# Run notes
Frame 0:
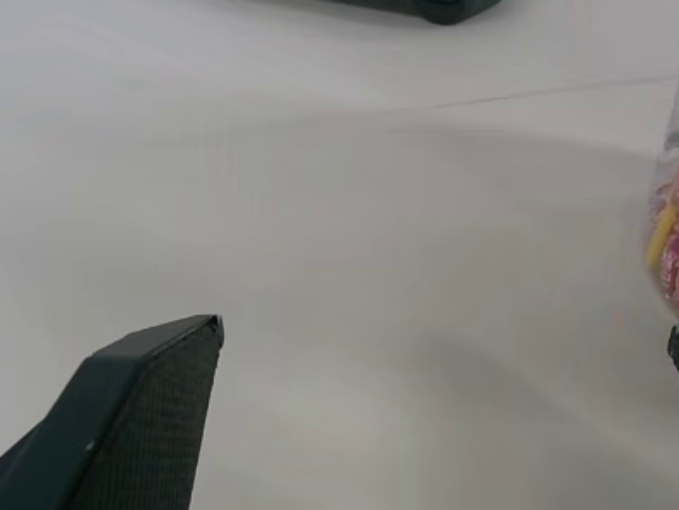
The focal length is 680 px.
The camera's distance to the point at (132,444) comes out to 7 cm.
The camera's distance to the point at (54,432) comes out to 7 cm.
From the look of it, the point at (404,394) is 17 cm from the camera.
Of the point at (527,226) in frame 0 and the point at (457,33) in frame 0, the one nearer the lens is the point at (527,226) in frame 0.
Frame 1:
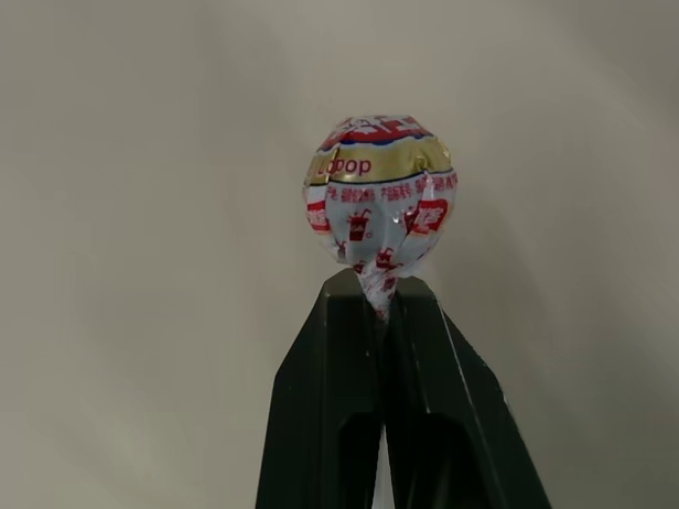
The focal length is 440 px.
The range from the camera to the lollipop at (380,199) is 7 cm.
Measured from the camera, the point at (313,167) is 8 cm away.
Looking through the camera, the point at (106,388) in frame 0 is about 7 cm away.
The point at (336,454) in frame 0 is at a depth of 16 cm.
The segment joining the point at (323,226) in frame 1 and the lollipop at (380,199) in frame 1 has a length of 1 cm.
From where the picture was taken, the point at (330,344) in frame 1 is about 7 cm away.
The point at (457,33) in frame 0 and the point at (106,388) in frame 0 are 34 cm apart.
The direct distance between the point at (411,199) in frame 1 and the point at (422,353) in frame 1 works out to 3 cm.
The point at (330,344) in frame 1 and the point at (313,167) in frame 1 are 3 cm apart.
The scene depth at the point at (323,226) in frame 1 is 8 cm.
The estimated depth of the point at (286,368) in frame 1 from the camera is 7 cm.
